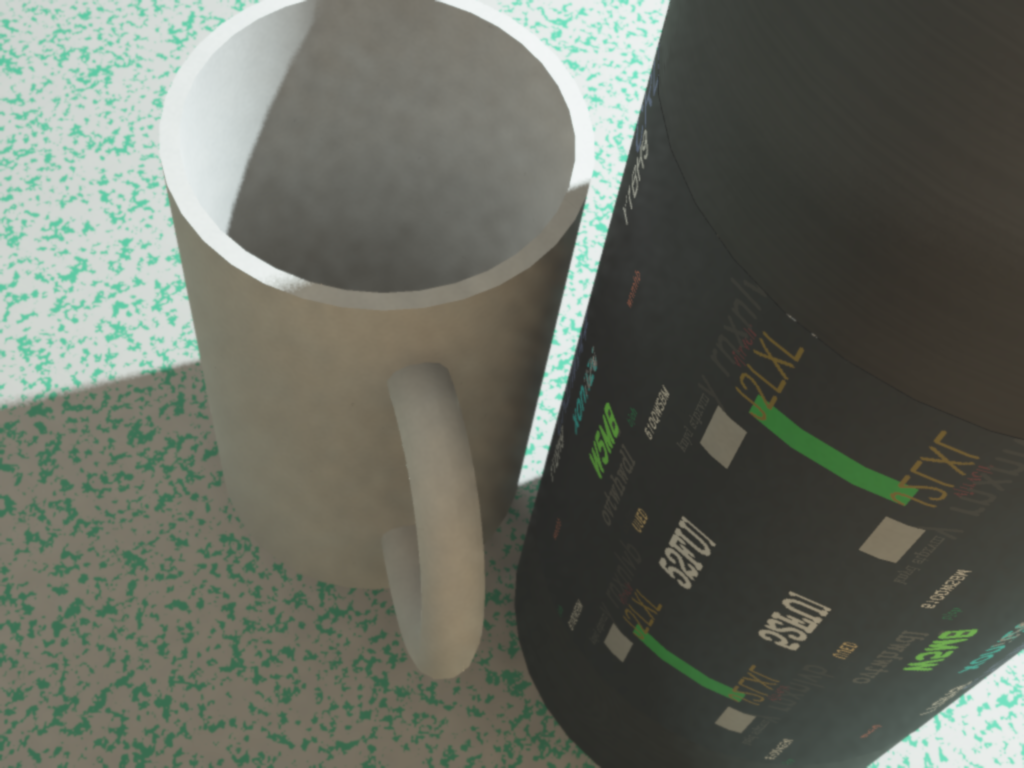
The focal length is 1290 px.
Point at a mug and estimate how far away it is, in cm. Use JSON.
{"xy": [377, 204], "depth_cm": 26.4}
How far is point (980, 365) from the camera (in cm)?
11.7
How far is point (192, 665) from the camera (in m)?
0.261
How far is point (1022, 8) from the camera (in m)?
0.090
